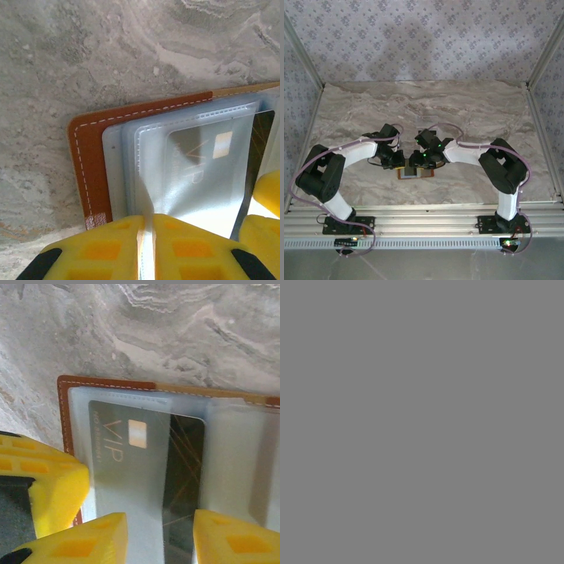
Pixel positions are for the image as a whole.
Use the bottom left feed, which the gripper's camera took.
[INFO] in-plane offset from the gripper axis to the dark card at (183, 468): 0.9 centimeters to the right, 1.9 centimeters up
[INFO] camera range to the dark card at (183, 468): 9.3 centimeters
